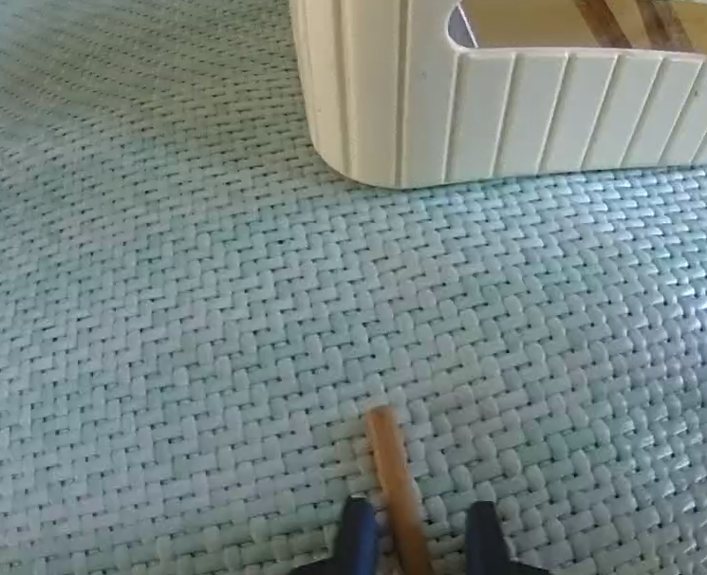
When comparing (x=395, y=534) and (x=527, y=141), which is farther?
(x=527, y=141)

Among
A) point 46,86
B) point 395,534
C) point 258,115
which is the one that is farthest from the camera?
point 46,86

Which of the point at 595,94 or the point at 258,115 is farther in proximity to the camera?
the point at 258,115

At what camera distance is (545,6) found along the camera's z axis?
0.126 metres

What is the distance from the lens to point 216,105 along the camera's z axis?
8.00 inches

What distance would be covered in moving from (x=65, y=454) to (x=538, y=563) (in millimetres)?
118

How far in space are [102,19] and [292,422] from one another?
0.238m

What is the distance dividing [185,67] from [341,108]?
0.335ft

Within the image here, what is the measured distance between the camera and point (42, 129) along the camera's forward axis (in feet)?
0.680

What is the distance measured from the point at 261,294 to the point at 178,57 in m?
0.131

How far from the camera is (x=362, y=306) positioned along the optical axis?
15.2 cm

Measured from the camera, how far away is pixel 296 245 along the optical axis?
166 millimetres

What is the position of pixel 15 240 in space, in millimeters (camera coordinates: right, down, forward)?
(-115, -20, 176)

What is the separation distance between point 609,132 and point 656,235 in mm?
35

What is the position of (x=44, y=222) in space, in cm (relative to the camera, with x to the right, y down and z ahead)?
(-10.5, -2.5, 17.9)

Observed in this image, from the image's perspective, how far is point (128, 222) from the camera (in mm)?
175

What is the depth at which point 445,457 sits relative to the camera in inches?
5.03

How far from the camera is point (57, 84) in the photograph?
225 mm

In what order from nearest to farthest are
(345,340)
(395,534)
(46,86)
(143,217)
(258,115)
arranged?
(395,534), (345,340), (143,217), (258,115), (46,86)

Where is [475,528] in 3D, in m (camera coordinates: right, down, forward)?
(0.023, 0.045, 0.102)

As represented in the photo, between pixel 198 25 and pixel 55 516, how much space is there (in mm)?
209

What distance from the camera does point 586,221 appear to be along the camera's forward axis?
0.544 feet

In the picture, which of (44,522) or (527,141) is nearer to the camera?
(44,522)
